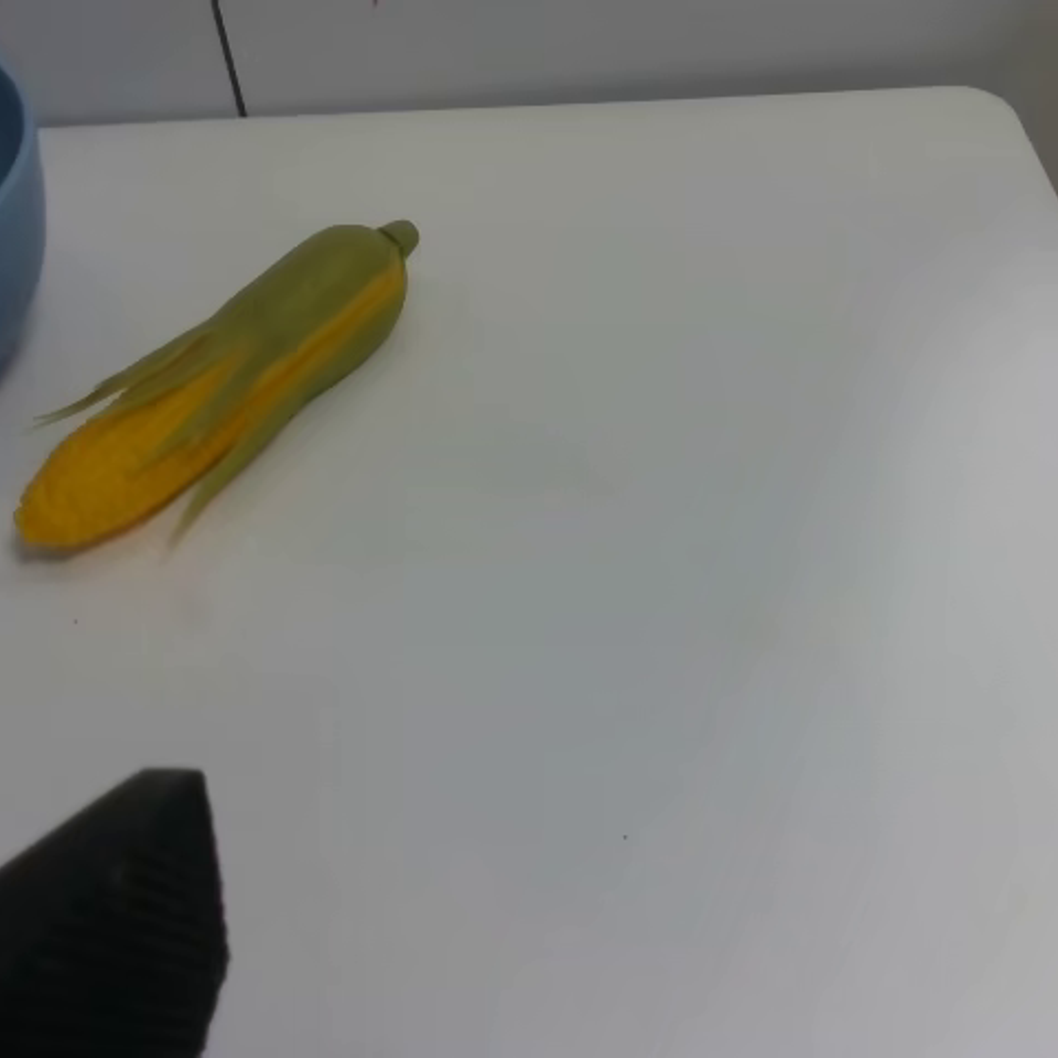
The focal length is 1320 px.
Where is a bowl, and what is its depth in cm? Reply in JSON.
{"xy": [20, 236], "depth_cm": 48.2}
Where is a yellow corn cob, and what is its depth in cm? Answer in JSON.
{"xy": [197, 408], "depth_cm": 48.0}
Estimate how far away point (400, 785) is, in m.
0.425
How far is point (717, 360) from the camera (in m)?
0.562
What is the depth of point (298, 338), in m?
0.504
